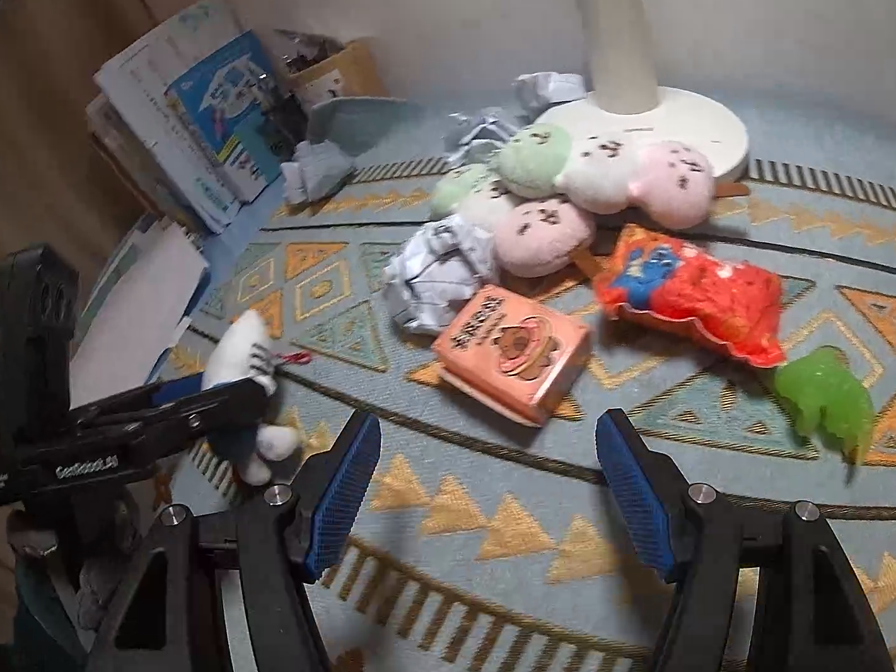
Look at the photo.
The distance from the orange box at pixel x=513, y=353 to the red snack bag at pixel x=689, y=290 is 7.5 cm.
From the viewpoint of this photo, the orange box is 15.3 cm away.
The span of the orange box from edge to edge is 5.9 cm.
